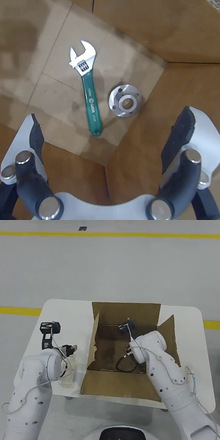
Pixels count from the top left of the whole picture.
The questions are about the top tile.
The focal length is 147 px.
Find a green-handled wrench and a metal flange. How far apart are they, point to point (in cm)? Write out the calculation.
Green-handled wrench: at (88, 96), depth ≈ 23.8 cm
Metal flange: at (116, 103), depth ≈ 23.8 cm
Offset in the image plane ≈ 4.7 cm
Depth offset = 23.8 − 23.8 = 0.0 cm
Distance = √(offset in the image plane² + depth offset²) = √(4.7² + 0.0²) = 4.7 cm
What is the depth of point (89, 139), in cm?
27.3
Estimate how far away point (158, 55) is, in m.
0.229
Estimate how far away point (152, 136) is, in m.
0.201
